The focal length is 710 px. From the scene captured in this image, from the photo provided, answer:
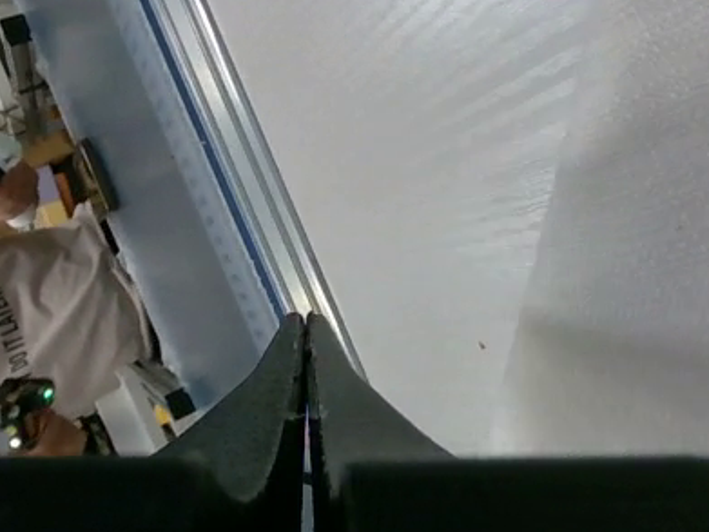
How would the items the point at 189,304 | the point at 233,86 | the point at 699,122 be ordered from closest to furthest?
the point at 699,122 < the point at 233,86 < the point at 189,304

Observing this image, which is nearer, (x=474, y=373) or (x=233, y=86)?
(x=474, y=373)

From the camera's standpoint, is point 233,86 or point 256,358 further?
point 256,358

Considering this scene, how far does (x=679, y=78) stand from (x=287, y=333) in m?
0.080

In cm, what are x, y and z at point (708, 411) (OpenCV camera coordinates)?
(6.2, 2.5, 12.9)

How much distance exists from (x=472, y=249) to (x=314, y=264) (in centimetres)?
10.8

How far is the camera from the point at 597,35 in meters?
0.114

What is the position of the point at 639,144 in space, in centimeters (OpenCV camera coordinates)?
(4.6, -2.0, 11.7)

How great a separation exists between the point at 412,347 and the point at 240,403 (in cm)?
13.2

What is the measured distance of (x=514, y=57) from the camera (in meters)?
0.133

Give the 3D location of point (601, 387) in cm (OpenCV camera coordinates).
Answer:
(5.1, 2.5, 15.2)

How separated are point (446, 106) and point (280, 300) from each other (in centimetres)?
18.3

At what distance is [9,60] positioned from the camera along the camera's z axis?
2.472ft

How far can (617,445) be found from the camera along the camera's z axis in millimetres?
156

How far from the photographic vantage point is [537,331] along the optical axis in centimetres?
16.3

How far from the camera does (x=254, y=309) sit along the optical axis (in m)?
0.371

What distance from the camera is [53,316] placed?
3.237ft

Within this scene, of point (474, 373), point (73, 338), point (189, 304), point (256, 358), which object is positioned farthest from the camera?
point (73, 338)

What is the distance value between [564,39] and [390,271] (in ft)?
0.353

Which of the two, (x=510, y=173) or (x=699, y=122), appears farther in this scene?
(x=510, y=173)

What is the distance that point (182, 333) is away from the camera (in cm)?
62.3

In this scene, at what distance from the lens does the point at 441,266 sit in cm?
18.9
